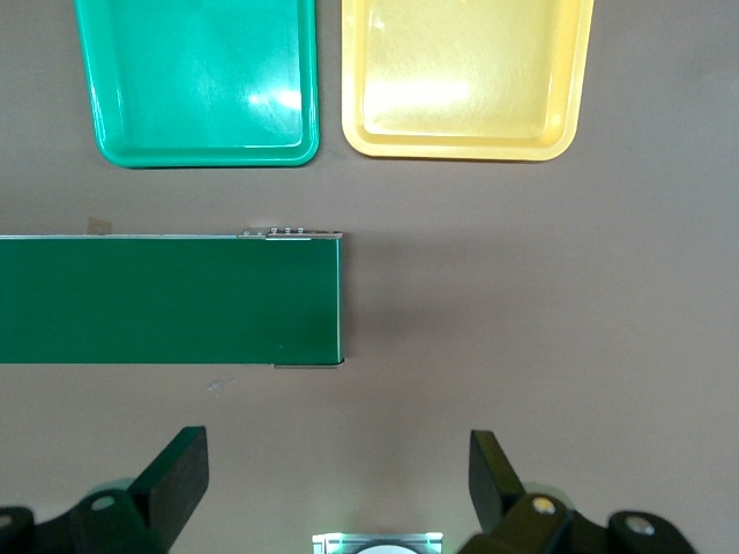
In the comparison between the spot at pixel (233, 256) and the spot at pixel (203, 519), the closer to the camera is the spot at pixel (233, 256).
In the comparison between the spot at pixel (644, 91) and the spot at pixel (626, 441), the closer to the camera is the spot at pixel (644, 91).
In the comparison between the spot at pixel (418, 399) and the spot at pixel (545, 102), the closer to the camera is the spot at pixel (545, 102).
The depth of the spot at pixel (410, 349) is 59.9 cm.
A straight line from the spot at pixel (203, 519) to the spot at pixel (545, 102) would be 74.6 cm long.
